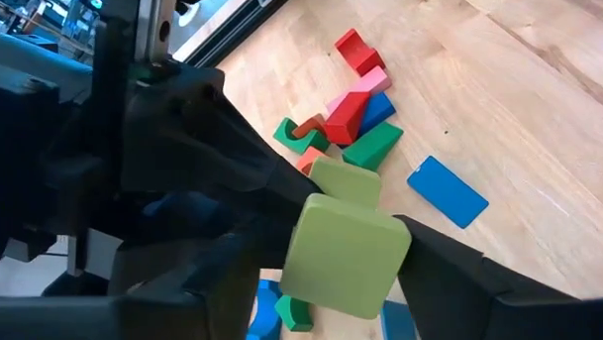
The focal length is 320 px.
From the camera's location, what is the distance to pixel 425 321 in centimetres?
8.3

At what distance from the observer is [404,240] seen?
0.083 metres

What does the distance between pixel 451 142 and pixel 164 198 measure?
256 millimetres

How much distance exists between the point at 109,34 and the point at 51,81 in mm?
26

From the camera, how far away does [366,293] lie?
0.087m

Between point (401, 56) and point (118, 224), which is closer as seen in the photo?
point (118, 224)

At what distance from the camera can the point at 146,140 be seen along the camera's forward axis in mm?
91

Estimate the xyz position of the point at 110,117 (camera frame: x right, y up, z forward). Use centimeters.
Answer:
(-6.0, 1.6, 9.9)

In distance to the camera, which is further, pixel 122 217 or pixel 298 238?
pixel 122 217

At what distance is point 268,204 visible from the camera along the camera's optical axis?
110 millimetres

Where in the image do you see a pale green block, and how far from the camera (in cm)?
(342, 255), 8.6 cm

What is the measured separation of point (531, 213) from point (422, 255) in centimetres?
20.6

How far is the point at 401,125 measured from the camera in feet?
1.083

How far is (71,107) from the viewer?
0.316 ft

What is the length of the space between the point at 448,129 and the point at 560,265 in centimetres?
13.9

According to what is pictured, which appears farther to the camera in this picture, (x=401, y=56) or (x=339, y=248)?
(x=401, y=56)

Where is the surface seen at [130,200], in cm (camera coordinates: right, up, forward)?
(-6.4, -1.1, 11.8)

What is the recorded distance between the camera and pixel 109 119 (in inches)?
3.91
